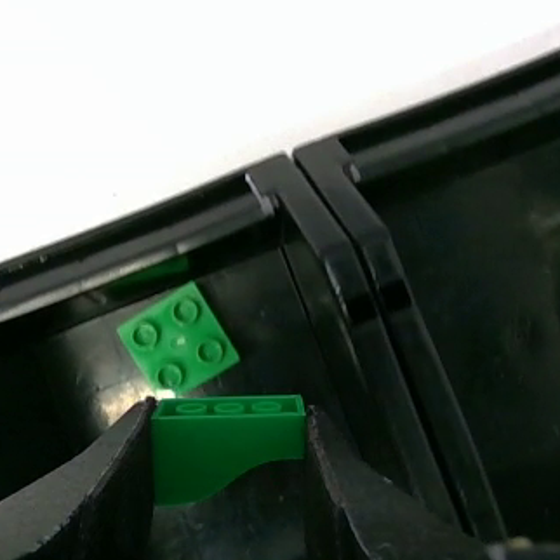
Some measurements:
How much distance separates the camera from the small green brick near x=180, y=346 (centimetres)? Approximately 23.1 centimetres
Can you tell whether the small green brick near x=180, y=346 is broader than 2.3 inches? No
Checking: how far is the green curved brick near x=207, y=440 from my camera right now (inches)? Approximately 5.3 inches
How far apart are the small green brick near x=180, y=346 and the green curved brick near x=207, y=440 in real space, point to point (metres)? Approximately 0.099 metres
